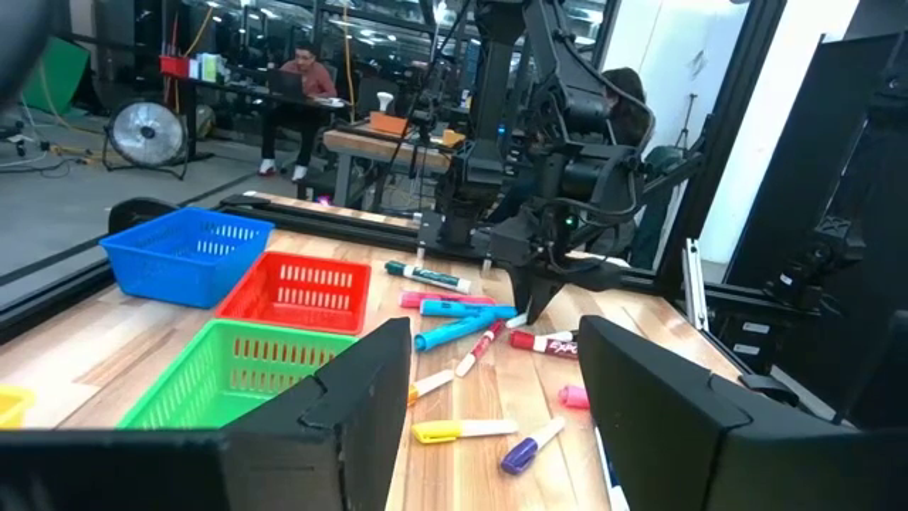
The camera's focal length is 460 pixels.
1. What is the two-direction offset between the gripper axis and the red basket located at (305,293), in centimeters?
18 centimeters left, then 15 centimeters down
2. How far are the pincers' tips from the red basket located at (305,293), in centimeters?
around 43 centimeters
